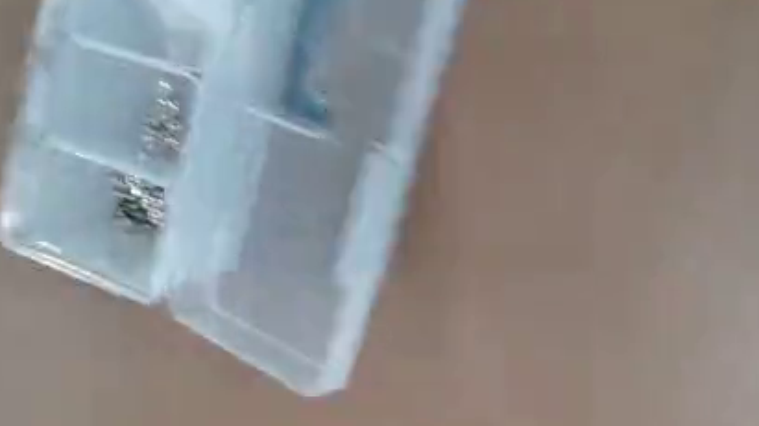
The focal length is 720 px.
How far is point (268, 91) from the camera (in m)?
0.354
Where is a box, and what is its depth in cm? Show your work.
Pixel: (255, 89)
Endpoints: (40, 7), (427, 118)
Span in pixels = sqrt((427 - 40)^2 + (118 - 7)^2) = 403 px
Physical span ≈ 20.9 cm
Distance from the camera = focal length * physical span / span in pixels = 720 * 20.9 / 403 = 37.3 cm
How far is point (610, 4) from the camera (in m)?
0.372
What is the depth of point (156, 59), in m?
0.359
